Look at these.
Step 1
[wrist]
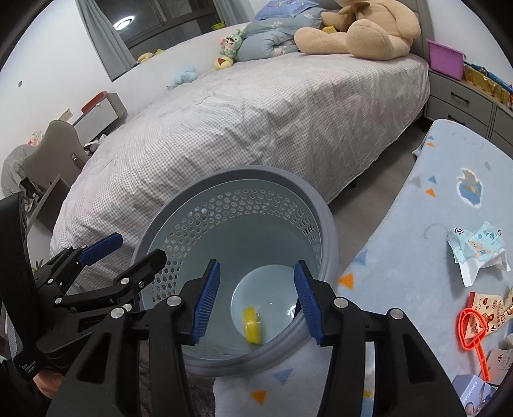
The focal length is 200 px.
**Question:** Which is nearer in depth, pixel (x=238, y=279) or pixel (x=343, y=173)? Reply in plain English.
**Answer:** Closer: pixel (x=238, y=279)

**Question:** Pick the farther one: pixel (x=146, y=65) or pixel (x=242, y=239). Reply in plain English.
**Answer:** My answer is pixel (x=146, y=65).

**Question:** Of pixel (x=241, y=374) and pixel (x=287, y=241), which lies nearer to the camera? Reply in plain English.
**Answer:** Looks like pixel (x=241, y=374).

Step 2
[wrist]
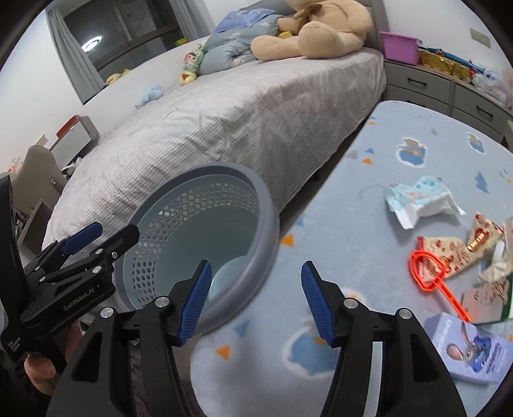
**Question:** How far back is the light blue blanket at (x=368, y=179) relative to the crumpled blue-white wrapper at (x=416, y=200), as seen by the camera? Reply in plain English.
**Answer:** by 0.080 m

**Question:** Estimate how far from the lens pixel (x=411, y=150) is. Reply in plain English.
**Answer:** 0.238 m.

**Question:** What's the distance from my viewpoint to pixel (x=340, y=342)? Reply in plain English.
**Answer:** About 0.060 m.

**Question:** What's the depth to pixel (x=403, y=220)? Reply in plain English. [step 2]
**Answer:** The depth is 0.155 m.

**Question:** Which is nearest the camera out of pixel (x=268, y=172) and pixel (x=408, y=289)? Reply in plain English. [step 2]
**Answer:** Should be pixel (x=408, y=289).

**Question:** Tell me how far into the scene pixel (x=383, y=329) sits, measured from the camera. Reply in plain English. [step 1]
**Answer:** Estimated at 0.061 m.

